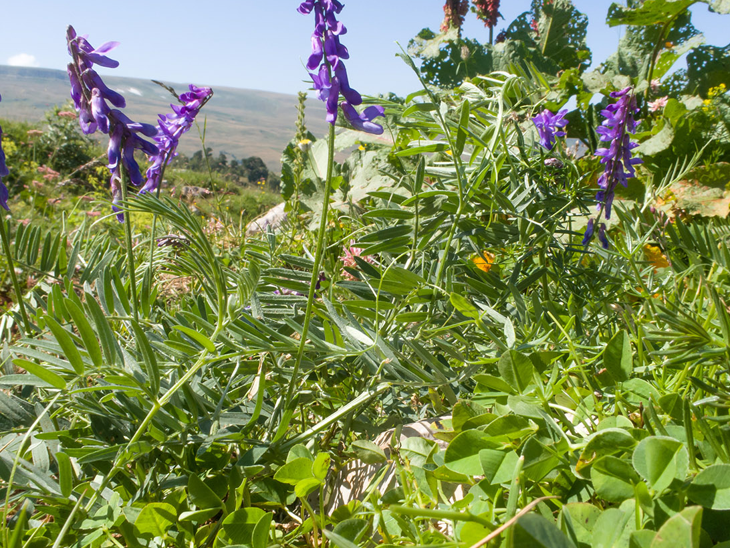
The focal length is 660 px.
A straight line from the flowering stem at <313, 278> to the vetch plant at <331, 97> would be 8.6cm long.
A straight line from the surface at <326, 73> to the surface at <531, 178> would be 15.8cm long.
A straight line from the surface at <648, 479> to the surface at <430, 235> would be 18.5cm long.
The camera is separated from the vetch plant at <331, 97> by 29.1cm.
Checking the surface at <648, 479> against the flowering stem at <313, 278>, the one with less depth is the surface at <648, 479>.
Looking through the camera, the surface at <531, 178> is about 38.8cm away.
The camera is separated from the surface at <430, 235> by 36.2cm.
